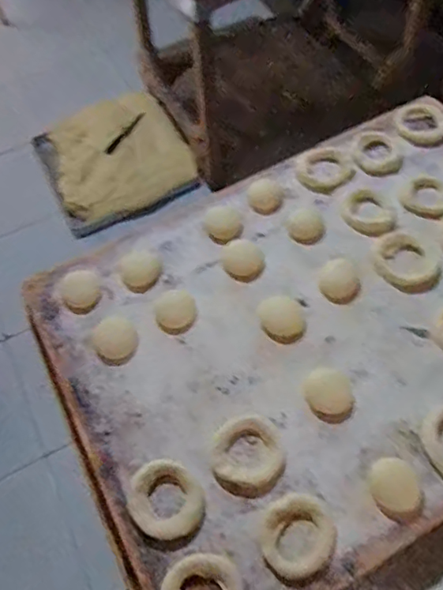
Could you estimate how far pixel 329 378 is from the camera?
1.775 feet

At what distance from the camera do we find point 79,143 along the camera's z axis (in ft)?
6.38

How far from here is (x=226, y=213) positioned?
0.64 metres

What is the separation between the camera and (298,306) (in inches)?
23.04

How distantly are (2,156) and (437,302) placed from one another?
1936 millimetres

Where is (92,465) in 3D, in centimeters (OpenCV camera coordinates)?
(-12.2, 16.1, 51.4)

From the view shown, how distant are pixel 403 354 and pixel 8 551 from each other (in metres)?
1.34

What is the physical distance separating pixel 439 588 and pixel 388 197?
0.41m

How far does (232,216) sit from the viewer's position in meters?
0.64

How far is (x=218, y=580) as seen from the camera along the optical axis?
0.46 metres

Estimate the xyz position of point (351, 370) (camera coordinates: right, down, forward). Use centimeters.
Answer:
(13.2, 7.6, 54.6)

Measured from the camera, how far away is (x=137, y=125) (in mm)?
1991

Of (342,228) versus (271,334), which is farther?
(342,228)

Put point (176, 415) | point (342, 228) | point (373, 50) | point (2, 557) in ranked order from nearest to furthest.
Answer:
point (176, 415) < point (342, 228) < point (2, 557) < point (373, 50)

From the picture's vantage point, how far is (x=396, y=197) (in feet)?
2.11

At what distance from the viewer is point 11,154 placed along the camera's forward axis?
6.760 ft

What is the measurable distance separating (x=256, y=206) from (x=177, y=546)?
1.234ft

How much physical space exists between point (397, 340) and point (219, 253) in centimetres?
21.7

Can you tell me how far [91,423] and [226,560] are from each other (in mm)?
179

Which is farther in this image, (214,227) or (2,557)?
(2,557)

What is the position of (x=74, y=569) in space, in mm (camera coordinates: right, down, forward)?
(-391, 728, 1462)

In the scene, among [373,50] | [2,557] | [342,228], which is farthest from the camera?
[373,50]

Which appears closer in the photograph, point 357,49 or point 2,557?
point 2,557
